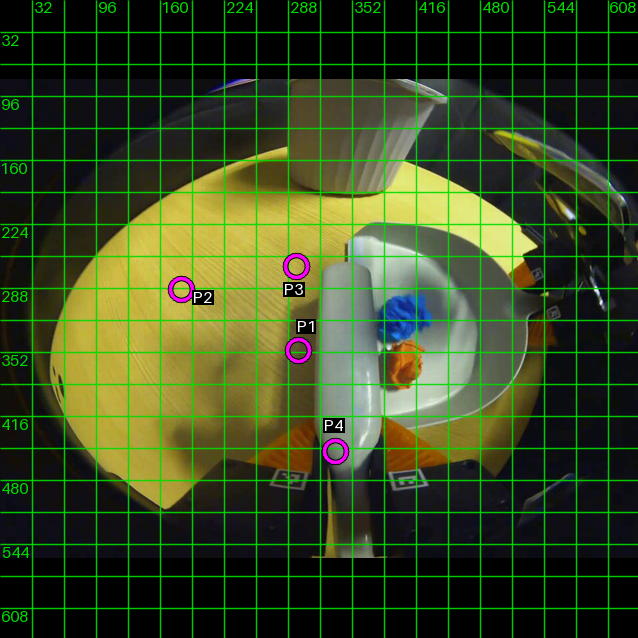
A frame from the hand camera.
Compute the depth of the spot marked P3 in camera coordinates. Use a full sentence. The camera is separated from the spot marked P3 by 21.6 cm.
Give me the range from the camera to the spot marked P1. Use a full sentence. From the lens, the spot marked P1 is about 18.7 cm away.
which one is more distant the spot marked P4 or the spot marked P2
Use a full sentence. For the spot marked P4 versus the spot marked P2, the deeper object is the spot marked P2.
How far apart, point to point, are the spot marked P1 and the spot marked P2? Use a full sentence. As the crow flies, the spot marked P1 to the spot marked P2 is 16.3 cm.
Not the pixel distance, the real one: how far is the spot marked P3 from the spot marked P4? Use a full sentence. The real-world distance between the spot marked P3 and the spot marked P4 is approximately 19.0 cm.
